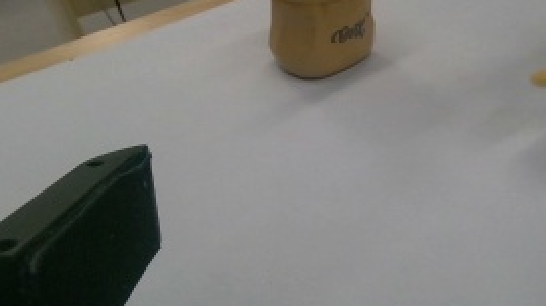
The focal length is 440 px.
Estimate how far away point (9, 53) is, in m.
2.103
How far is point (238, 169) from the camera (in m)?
0.270
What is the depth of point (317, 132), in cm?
29.2
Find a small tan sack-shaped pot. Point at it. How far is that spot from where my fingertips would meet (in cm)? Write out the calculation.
Where the fingertips would meet: at (368, 163), depth ≈ 11.2 cm
Small tan sack-shaped pot: at (321, 31), depth ≈ 31.5 cm
Ahead = object depth - fingertip depth = 31.5 - 11.2 = 20.3 cm
Right of the fingertips ≈ -1.5 cm
Down from the fingertips ≈ -9.1 cm
Total distance = √(ahead² + right² + down²) = √(20.3² + (-1.5)² + (-9.1)²) = 22.3 cm
